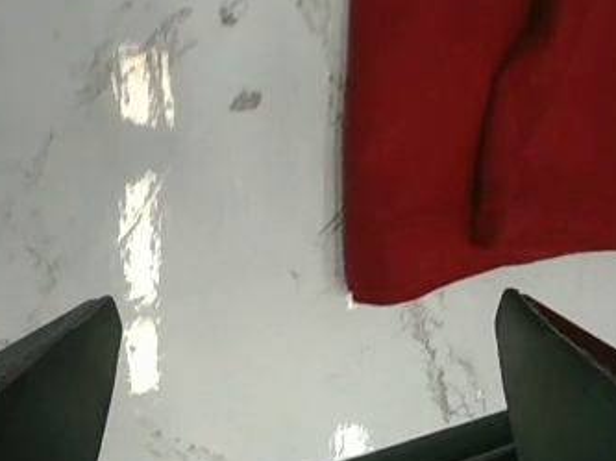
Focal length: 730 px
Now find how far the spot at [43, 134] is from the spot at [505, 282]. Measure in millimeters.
193
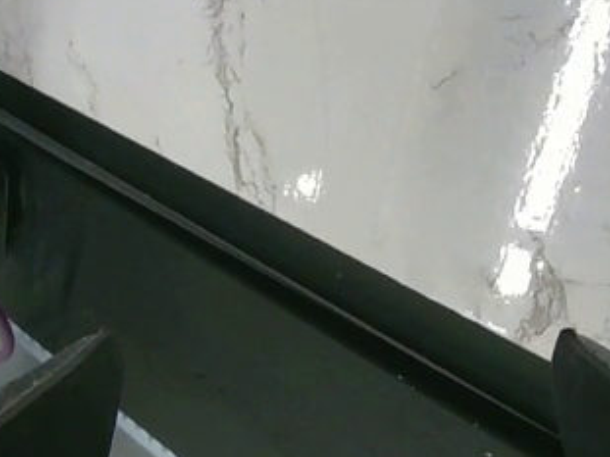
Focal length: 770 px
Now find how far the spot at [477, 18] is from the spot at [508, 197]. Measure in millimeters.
60
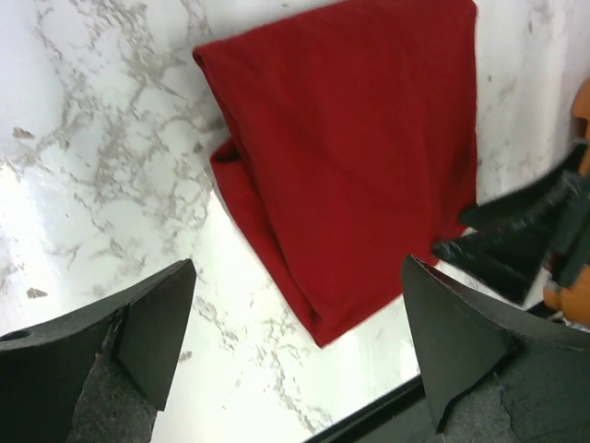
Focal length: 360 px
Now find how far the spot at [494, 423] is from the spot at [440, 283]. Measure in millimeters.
41
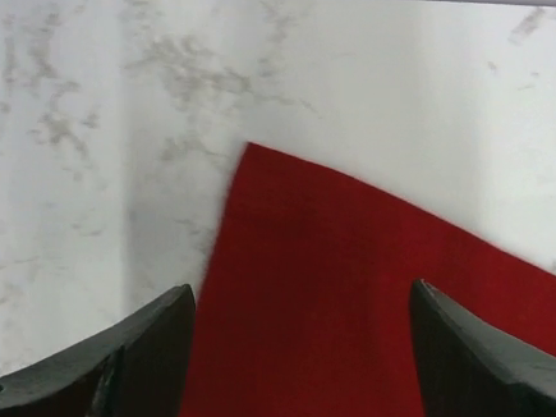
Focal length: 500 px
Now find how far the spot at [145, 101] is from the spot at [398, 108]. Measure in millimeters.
86
